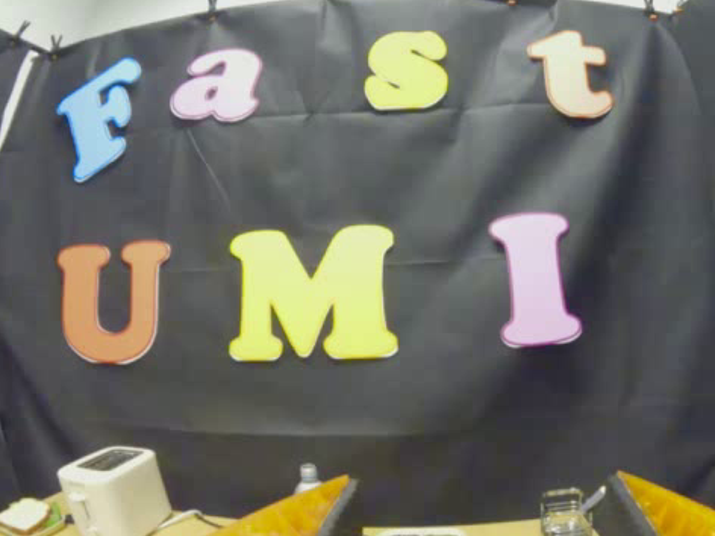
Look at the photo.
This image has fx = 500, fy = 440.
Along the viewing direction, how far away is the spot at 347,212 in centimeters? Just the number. 108
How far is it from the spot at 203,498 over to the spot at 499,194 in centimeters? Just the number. 105
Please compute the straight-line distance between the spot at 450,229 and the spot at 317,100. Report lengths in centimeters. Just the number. 49
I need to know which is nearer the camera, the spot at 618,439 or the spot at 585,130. spot at 618,439
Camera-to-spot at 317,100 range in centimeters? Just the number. 114
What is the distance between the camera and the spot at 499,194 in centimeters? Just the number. 103
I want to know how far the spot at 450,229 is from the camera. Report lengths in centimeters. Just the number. 104
